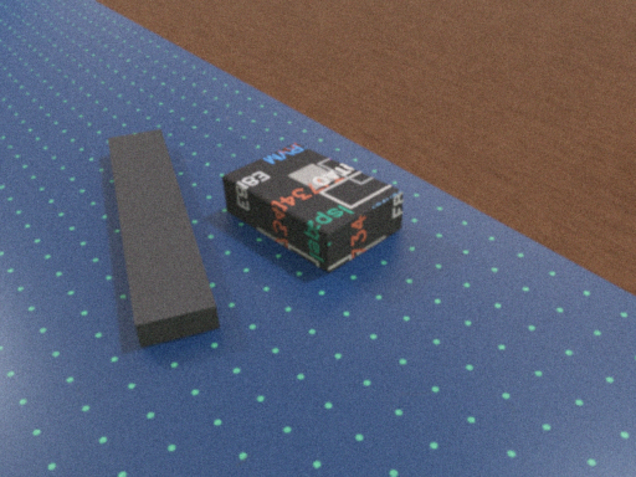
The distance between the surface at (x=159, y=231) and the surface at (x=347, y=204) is 9 centimetres.
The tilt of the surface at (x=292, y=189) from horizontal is 0°.
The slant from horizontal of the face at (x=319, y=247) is 90°.
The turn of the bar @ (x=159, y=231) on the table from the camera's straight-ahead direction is 17°.
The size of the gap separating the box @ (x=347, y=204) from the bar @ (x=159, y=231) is 2 centimetres.
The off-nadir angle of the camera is 56°.
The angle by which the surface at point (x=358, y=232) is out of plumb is 0°.
